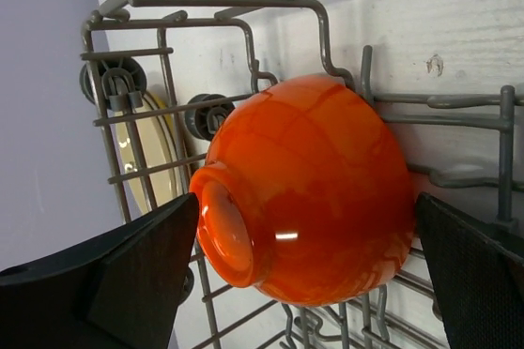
Input: How far does the round beige plate at 155,134 sit to either side of the jaws, in inches? No need to be exact. Number only. Count right as positive.
Output: -6
Input: Euclidean distance, fingertips → the orange bowl at 303,189, in inches? No need to be exact. Number only.
Output: 1
Input: remaining end effector advance to the round beige plate at 155,134, in inches? No need to be exact. Number only.
Output: 6
